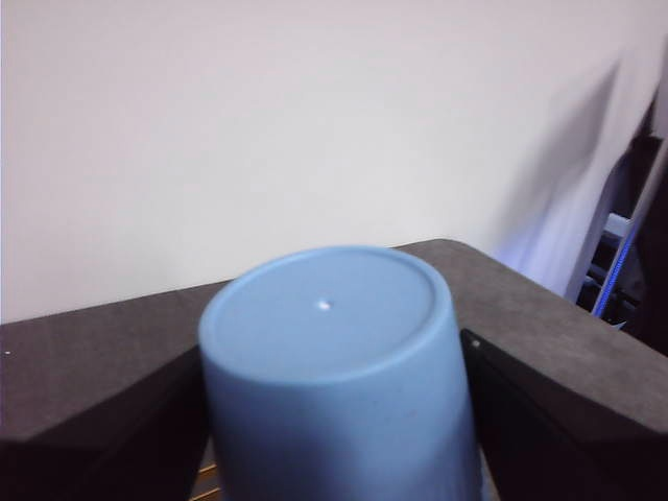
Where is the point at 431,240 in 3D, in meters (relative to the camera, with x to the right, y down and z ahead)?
(0.179, -0.021, 0.943)

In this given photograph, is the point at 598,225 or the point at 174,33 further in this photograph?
the point at 598,225

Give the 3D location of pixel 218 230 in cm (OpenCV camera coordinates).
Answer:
(-17.2, -2.9, 66.1)

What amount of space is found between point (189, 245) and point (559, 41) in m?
0.719

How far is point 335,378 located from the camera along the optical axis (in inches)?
3.29

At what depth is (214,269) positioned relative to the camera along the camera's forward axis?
68.9 cm

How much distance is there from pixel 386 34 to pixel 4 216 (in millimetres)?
520

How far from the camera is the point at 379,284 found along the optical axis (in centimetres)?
10.5

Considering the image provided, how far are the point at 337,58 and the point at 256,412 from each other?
0.620m

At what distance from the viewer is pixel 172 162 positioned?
1.914 feet

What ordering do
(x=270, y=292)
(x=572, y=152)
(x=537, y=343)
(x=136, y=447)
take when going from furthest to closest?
(x=572, y=152) > (x=537, y=343) > (x=270, y=292) > (x=136, y=447)

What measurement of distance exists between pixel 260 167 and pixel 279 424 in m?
0.591

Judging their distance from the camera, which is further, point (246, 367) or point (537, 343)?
point (537, 343)

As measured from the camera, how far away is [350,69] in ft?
2.143

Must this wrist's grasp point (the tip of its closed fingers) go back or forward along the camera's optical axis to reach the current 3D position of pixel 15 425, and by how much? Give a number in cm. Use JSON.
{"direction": "forward", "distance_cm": 31.2}

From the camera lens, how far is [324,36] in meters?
0.612

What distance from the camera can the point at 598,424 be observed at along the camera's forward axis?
0.082m

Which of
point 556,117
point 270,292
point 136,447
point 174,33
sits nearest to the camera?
point 136,447

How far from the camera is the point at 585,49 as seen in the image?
2.888ft

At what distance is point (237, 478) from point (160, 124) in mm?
534

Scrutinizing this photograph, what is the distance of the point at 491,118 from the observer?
0.843 m

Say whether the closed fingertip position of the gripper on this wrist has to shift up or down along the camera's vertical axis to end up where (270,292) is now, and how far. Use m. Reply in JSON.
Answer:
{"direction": "up", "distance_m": 0.017}

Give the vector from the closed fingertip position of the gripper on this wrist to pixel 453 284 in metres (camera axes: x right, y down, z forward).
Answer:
(0.190, 0.030, 0.676)

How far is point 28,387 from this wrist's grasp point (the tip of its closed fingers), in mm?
491

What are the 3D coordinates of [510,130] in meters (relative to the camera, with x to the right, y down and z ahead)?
(0.315, -0.225, 0.888)

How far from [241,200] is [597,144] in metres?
0.825
